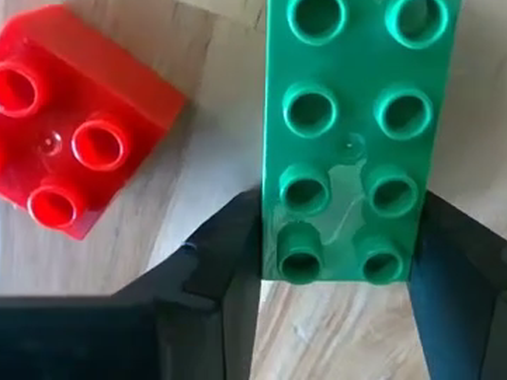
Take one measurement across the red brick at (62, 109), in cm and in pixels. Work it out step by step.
Physical size ≈ 3.6 cm
Edge pixels: (0, 196), (113, 40)
Size in the image = sqrt((113 - 0)^2 + (196 - 40)^2) = 193 px
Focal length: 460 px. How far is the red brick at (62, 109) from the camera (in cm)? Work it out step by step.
Depth = focal length * physical size / size in the image = 460 * 3.6 / 193 = 8.6 cm
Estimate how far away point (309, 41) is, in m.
0.073
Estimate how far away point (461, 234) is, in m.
0.080
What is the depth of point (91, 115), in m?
0.079
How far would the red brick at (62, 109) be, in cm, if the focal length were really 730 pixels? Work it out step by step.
Depth = focal length * physical size / size in the image = 730 * 3.6 / 193 = 13.6 cm
